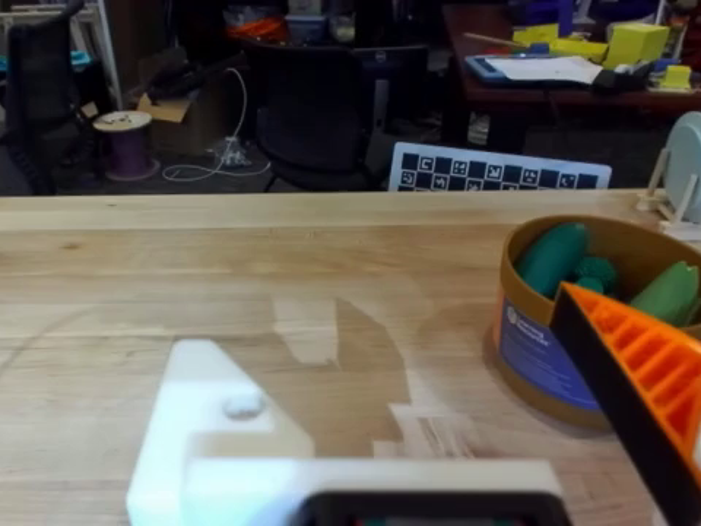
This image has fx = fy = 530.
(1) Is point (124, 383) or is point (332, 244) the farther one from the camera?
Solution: Point (332, 244).
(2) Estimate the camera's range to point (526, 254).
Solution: 16.0 inches.
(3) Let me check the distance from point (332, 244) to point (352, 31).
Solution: 120.3 inches.
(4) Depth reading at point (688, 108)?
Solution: 57.2 inches.
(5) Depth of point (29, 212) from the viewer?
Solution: 23.6 inches.
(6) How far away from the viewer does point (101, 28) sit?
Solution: 107.7 inches.
